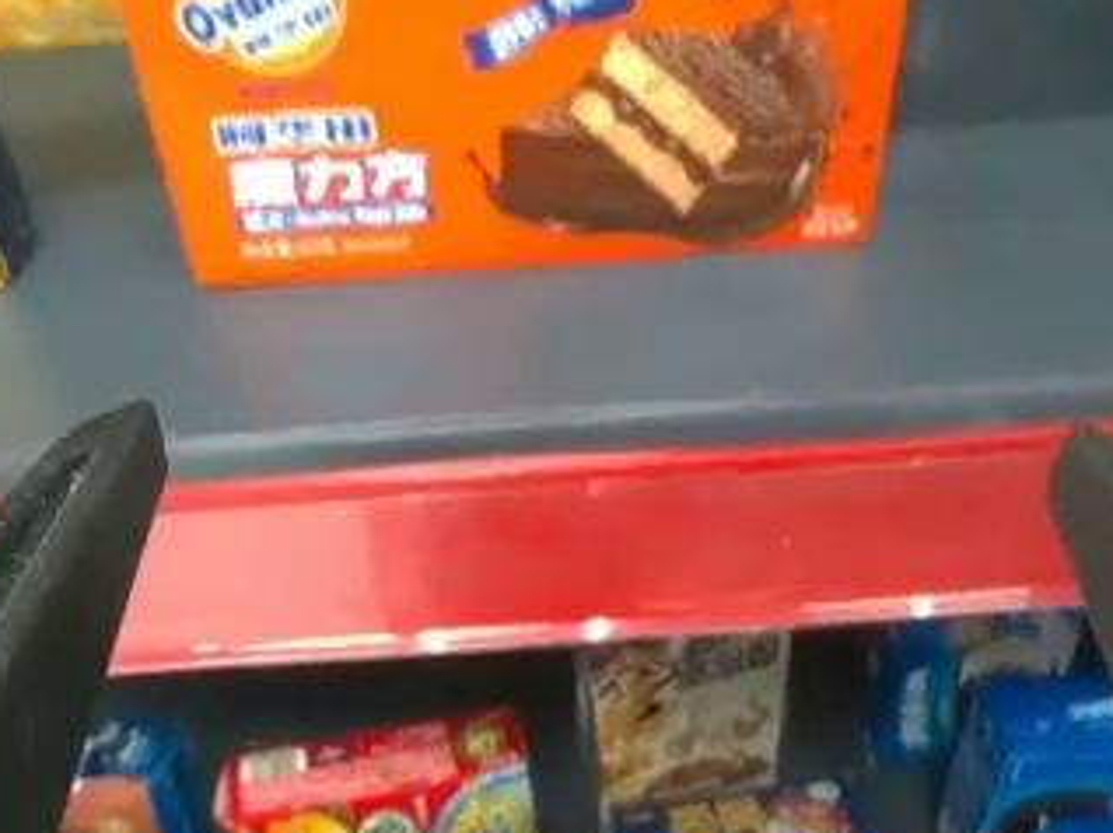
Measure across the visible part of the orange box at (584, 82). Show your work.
Physical size ≈ 17.1 cm
Edges: (141, 82), (894, 82)
Apparent size = 894 - 141 = 753 px
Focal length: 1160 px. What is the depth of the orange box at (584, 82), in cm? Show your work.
Distance from the camera = focal length · physical size / apparent size = 1160 · 17.1 / 753 = 26.3 cm
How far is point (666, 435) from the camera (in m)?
0.249
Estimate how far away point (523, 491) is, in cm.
24.0
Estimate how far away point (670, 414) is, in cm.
24.9
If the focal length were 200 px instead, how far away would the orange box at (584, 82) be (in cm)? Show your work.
Distance from the camera = focal length · physical size / apparent size = 200 · 17.1 / 753 = 4.5 cm
